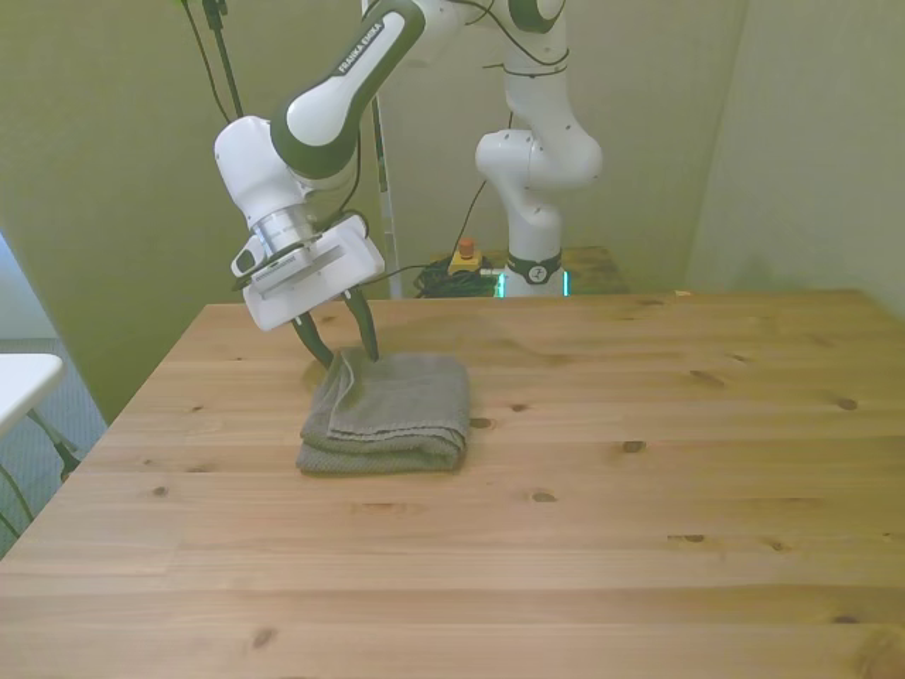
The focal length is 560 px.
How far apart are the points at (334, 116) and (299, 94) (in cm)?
4.7
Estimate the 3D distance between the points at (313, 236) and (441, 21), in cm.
32.7
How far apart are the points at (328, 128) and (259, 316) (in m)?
0.276
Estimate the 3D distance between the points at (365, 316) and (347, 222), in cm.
12.3
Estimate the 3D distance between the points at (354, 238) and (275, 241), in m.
0.100
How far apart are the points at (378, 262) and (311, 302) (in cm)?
10.6
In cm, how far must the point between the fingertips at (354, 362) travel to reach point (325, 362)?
3.9
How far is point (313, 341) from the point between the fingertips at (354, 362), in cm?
6.3
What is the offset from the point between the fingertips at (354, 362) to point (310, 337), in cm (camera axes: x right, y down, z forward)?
-5.9, -3.5, -0.5
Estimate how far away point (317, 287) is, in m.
0.731
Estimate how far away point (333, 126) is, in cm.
62.7
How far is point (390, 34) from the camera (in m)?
0.663
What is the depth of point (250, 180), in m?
0.693
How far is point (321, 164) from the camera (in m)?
0.639
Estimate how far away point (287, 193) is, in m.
0.711
